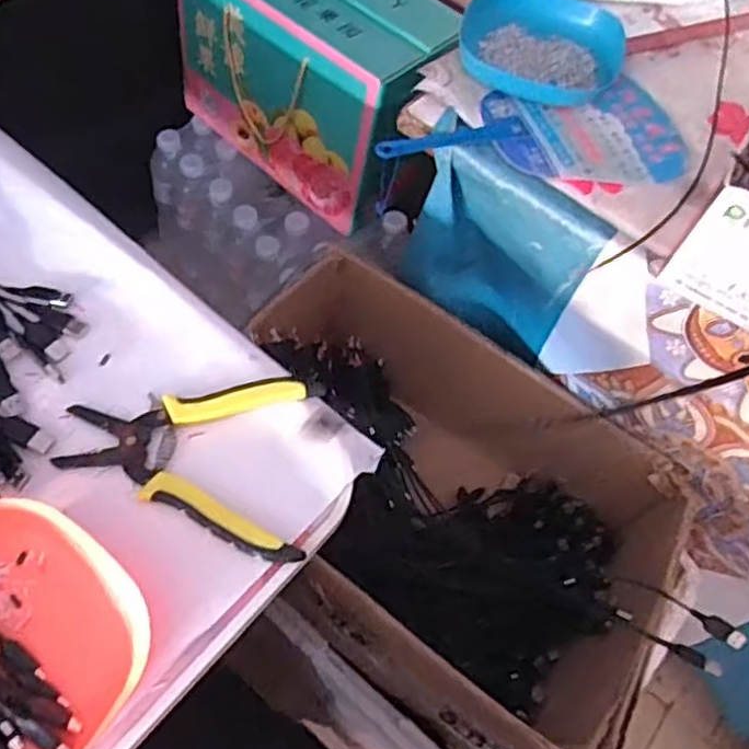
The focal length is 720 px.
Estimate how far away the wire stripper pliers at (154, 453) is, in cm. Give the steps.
Edge pixels: (68, 408), (305, 557)
Real span across the line of sight ~ 17.4 cm
Apparent span = sqrt((305 - 68)**2 + (557 - 408)**2) = 280 px
Depth = focal length * real span / apparent span = 720 * 17.4 / 280 = 44.7 cm
